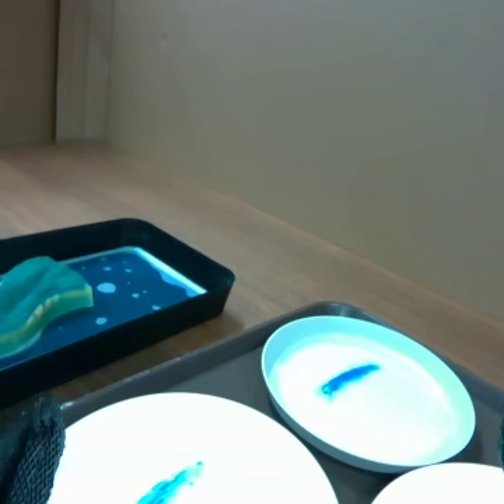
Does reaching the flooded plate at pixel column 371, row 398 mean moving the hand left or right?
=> My answer: right.
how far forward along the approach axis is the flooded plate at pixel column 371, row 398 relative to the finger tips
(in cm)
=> Close to 23.5 cm.
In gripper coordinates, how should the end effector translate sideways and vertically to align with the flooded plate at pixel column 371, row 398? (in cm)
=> It's 7.7 cm right and 21.0 cm down in the gripper's frame.
